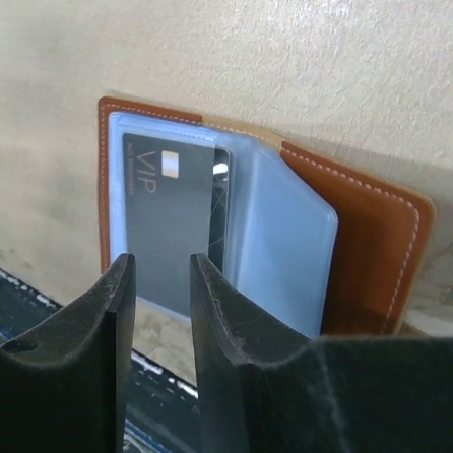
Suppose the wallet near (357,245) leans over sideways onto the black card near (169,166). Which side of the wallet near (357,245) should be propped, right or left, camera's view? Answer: left
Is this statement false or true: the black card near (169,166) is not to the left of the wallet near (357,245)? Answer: false
